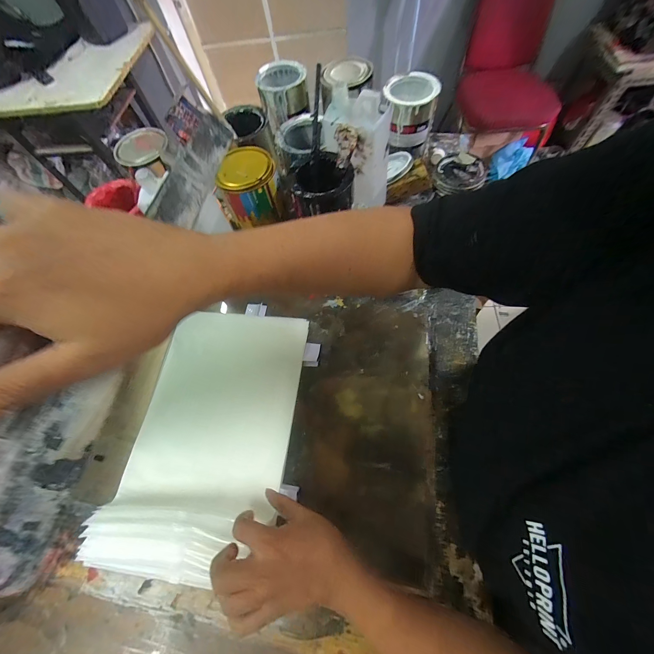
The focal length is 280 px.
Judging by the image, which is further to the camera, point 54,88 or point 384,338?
point 54,88

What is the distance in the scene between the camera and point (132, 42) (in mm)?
1101

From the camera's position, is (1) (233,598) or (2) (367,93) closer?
(1) (233,598)

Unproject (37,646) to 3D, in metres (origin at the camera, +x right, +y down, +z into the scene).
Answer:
(-0.380, 0.420, 0.367)

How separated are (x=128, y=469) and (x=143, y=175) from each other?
1.452ft

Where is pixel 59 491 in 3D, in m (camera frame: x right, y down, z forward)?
(-0.144, 0.089, 0.151)

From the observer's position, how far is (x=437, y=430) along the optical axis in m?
0.44

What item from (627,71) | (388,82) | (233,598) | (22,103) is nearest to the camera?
(233,598)

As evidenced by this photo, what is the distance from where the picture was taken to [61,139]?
119.5 centimetres

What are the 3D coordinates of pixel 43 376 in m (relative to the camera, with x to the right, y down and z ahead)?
(-0.141, 0.025, 0.139)

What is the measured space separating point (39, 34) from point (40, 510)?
203.8cm

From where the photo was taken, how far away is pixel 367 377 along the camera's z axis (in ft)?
1.90

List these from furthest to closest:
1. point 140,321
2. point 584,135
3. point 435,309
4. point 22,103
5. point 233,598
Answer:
point 584,135 → point 22,103 → point 435,309 → point 233,598 → point 140,321

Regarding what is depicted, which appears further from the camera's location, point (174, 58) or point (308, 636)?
point (174, 58)

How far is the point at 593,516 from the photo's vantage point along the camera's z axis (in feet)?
1.13

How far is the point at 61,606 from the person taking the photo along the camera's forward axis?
0.38m

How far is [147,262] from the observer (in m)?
0.17

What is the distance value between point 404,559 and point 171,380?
0.51 meters

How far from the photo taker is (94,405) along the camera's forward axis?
0.548 feet

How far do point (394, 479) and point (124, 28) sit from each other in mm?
2008

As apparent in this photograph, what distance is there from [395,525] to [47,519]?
50.6 cm

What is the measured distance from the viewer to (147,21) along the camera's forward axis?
124.6 cm

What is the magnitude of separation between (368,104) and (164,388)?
1.885 ft
